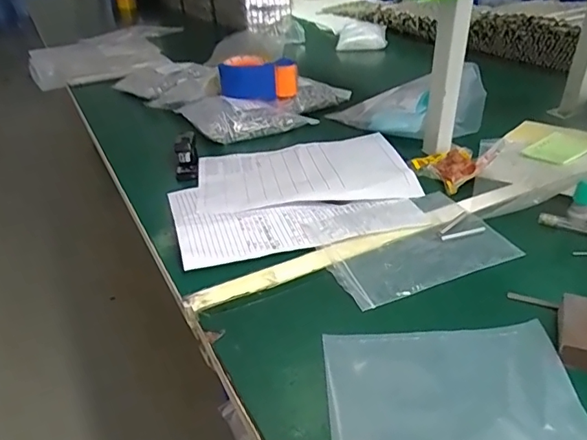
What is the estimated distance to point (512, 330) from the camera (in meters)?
0.45

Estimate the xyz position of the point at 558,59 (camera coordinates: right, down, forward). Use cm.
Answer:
(61.6, -37.4, 116.8)

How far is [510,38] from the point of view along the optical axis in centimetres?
124.5

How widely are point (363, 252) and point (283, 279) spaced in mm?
99

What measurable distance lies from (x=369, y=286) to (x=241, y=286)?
0.13m

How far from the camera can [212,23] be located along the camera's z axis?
196.3cm

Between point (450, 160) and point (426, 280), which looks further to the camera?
point (450, 160)

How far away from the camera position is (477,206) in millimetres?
646

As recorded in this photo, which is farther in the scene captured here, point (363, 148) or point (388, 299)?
point (363, 148)

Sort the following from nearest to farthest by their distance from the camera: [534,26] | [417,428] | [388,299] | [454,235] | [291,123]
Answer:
[417,428], [388,299], [454,235], [291,123], [534,26]

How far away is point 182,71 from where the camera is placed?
44.03 inches

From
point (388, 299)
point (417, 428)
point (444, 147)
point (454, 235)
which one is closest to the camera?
point (417, 428)

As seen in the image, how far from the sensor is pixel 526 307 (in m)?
0.48

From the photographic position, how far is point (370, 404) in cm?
40.1

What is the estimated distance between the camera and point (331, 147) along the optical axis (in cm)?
81.7

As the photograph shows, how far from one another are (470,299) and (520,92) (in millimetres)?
984

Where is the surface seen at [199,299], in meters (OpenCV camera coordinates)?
(-0.094, 0.079, 0.506)

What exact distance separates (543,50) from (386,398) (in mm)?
1074

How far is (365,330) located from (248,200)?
0.27 meters

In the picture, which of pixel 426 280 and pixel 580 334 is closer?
pixel 580 334

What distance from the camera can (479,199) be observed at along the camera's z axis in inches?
25.87

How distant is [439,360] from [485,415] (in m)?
0.06

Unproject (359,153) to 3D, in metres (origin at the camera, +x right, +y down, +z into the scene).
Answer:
(0.101, -0.102, 0.769)
